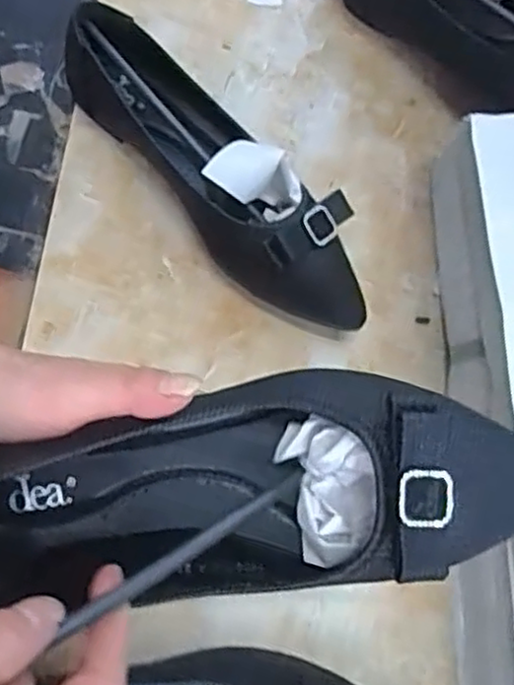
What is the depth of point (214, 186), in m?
0.41
